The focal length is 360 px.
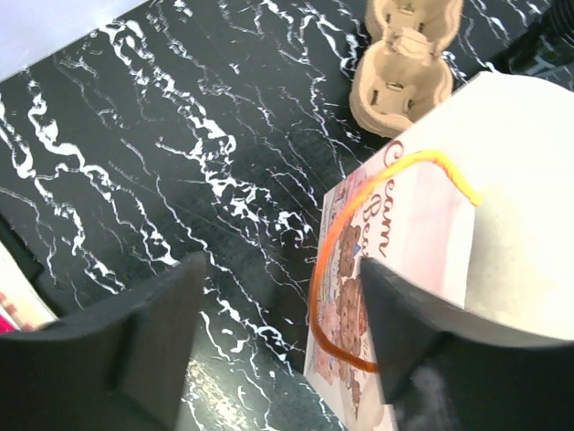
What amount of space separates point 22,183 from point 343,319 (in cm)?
36.8

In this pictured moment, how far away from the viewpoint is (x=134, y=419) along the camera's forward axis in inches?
3.10

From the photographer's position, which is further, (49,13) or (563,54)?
(563,54)

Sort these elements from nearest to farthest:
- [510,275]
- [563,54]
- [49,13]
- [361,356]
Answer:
[361,356], [510,275], [49,13], [563,54]

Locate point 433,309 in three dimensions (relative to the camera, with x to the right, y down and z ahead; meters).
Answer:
(0.037, 0.024, 0.089)

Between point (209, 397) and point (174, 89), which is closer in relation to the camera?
point (209, 397)

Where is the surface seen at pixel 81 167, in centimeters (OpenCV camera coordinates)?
(-22.9, -5.4, 39.6)

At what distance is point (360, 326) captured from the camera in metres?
0.245

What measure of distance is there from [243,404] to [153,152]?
0.298 meters

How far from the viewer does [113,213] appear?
0.393 m

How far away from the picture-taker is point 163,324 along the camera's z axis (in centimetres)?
9.5

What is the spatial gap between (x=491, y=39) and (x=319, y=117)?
28.7 cm

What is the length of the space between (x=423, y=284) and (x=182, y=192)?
307 millimetres

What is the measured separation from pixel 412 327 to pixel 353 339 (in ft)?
0.588

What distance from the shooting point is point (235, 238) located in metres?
0.408

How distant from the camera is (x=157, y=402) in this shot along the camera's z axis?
0.091 m

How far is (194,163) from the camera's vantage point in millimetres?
414

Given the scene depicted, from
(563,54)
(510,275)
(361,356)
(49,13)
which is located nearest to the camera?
(361,356)

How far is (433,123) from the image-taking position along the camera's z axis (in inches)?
7.83

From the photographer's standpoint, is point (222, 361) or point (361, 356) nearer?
point (361, 356)

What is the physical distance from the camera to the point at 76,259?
14.97 inches

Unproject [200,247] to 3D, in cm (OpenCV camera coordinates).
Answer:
(-9.8, 3.5, 40.1)

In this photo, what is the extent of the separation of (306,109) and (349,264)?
23.9cm
